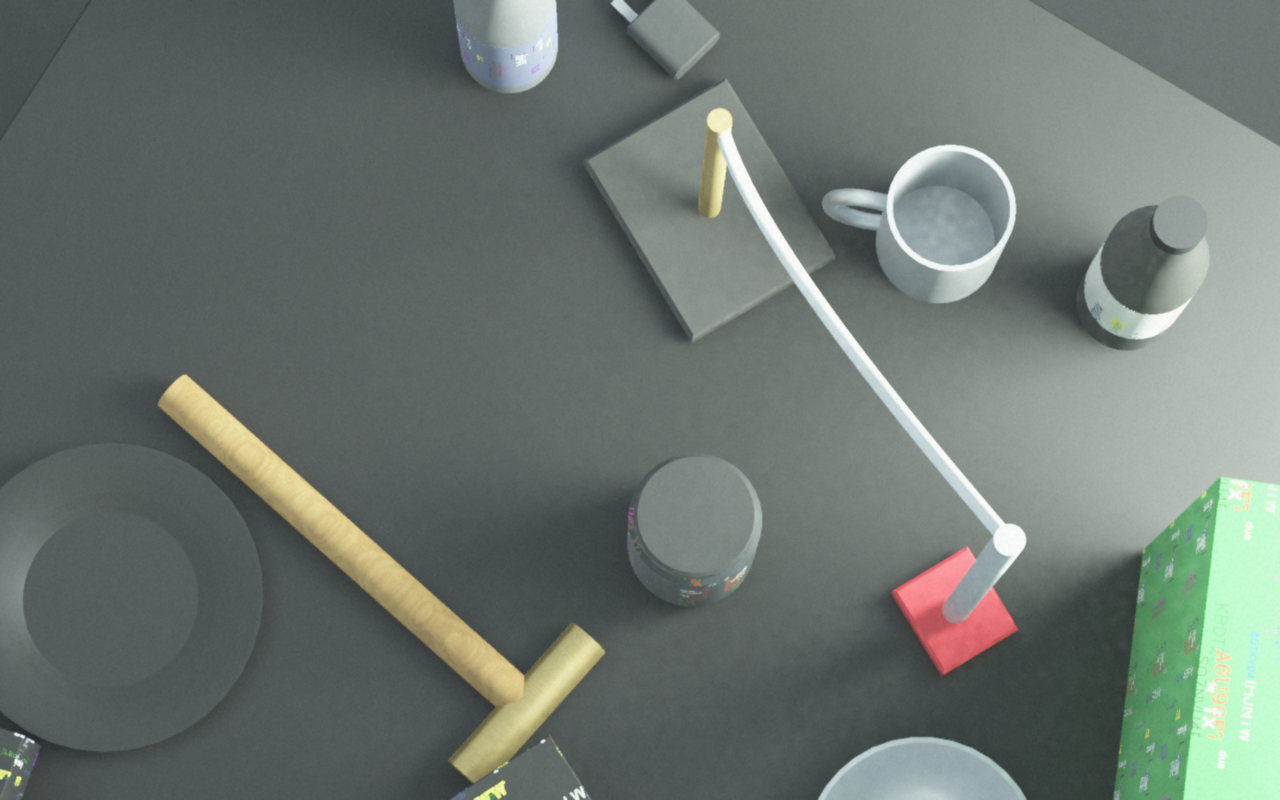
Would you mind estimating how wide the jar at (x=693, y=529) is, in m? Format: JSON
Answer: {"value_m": 0.08}
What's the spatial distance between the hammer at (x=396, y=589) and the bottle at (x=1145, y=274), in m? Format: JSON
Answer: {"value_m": 0.48}
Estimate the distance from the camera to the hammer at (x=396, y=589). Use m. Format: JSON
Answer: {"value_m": 2.33}
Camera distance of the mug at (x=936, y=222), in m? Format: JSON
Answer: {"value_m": 2.39}
